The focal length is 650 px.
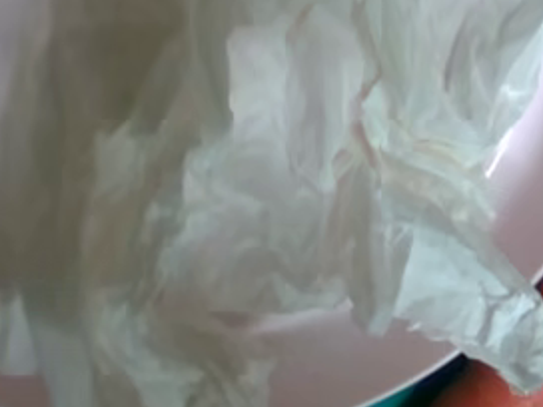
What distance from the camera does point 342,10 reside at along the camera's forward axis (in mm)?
132

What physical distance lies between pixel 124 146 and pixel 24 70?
0.04 metres

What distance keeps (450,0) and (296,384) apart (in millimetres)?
92

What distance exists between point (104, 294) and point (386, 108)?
6.8 cm

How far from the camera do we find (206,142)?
0.393ft

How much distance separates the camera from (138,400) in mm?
126

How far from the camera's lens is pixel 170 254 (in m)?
0.12

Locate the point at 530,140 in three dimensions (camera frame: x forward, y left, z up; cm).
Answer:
(14.0, -5.5, 1.3)

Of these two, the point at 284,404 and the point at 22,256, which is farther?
the point at 284,404

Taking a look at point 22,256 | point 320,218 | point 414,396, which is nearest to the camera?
point 22,256

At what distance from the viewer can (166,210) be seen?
0.12 m

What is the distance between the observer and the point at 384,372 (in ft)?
0.49

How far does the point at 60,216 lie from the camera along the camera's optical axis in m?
0.12

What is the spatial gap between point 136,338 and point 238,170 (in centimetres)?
4.0

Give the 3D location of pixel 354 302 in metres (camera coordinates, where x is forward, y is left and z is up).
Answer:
(0.137, -0.017, -0.021)

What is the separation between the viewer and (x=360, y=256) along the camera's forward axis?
13.7 cm

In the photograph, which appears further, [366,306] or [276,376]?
[276,376]

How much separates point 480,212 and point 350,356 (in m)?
0.04

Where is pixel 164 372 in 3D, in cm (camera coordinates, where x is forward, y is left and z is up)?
(12.5, 2.1, -3.3)

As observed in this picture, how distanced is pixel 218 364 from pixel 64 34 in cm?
7.5

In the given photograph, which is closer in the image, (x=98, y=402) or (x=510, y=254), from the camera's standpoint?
(x=98, y=402)

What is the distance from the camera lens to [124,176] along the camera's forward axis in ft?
0.39

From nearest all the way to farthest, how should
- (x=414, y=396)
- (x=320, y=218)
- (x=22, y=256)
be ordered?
(x=22, y=256) < (x=320, y=218) < (x=414, y=396)
